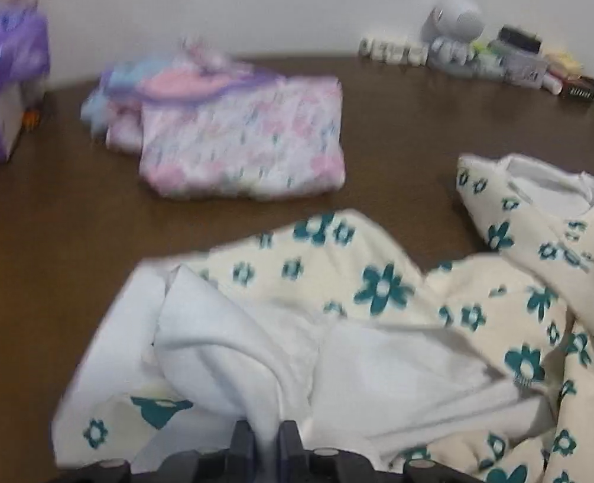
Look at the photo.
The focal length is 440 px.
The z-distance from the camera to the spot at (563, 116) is 618 millimeters.
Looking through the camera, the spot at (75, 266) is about 272 millimeters away.
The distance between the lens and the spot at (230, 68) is 448 millimeters.
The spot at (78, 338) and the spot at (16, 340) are 43 millimeters apart.
